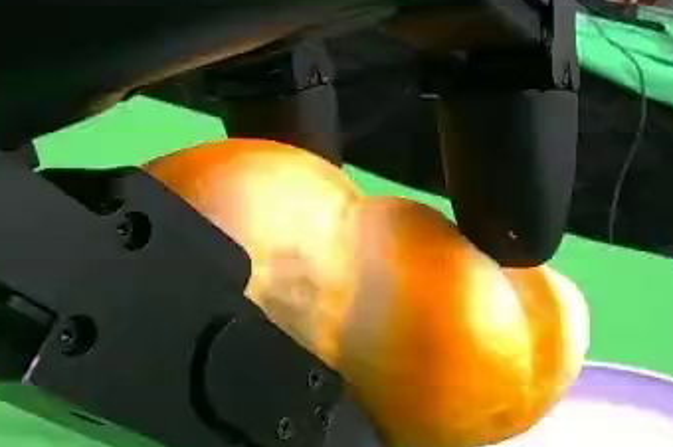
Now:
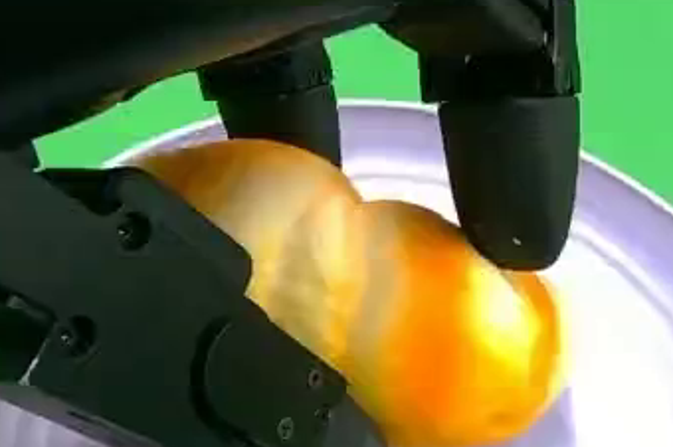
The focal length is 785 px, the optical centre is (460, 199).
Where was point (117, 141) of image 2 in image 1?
hidden
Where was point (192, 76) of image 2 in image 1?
hidden
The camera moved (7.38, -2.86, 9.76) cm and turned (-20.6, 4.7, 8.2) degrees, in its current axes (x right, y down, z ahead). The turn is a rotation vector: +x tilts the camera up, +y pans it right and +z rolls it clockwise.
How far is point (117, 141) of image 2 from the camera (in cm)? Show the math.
In image 1: hidden, so can't triangulate
Depth by eye ≈ 26.1 cm
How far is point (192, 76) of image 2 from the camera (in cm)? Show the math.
In image 1: hidden, so can't triangulate
Depth by eye ≈ 30.0 cm
